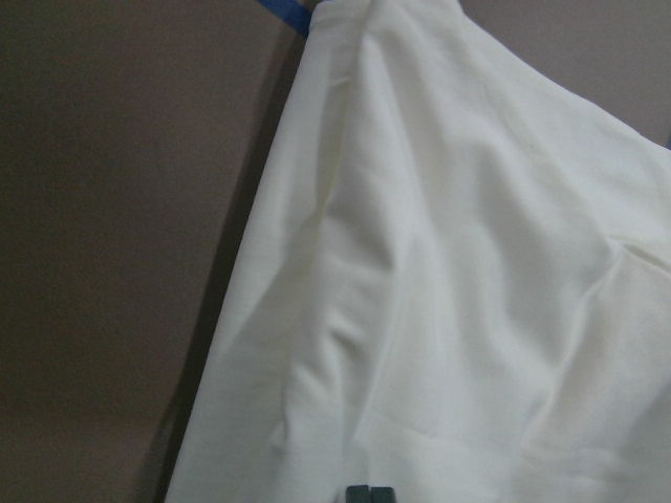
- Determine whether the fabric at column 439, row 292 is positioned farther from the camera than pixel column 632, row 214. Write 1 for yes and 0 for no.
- 0
